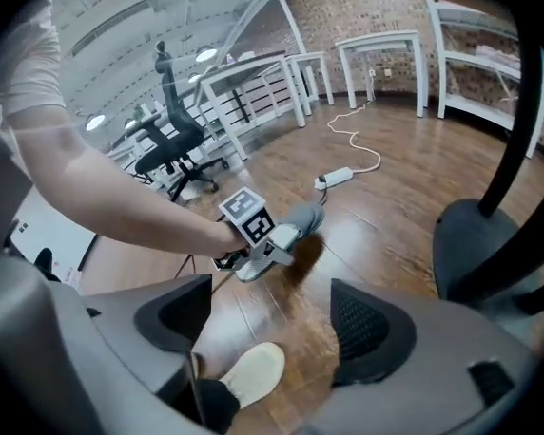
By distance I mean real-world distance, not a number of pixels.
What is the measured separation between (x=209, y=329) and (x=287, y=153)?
125.2 cm

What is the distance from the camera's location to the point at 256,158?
1337mm

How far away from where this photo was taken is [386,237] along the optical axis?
0.437 m

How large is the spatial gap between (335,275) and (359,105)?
7.381 feet

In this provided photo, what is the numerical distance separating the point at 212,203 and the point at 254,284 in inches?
29.77

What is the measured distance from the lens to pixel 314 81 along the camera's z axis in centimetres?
225.3

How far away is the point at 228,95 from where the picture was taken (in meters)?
1.938

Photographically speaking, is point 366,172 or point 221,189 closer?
point 366,172

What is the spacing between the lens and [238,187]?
3.508 ft

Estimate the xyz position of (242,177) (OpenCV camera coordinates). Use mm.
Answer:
(-253, -340, 1169)

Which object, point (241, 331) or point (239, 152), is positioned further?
point (239, 152)

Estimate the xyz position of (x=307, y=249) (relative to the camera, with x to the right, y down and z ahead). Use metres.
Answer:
(0.137, 0.123, 0.540)

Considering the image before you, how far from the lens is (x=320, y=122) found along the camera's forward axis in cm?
143.1

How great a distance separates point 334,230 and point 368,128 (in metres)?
1.103

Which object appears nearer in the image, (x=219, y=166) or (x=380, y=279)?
(x=380, y=279)

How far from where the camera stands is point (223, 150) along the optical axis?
2049 millimetres

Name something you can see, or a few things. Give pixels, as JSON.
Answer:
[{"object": "slipper", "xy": [291, 228]}]

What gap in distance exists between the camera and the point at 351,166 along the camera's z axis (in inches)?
29.52
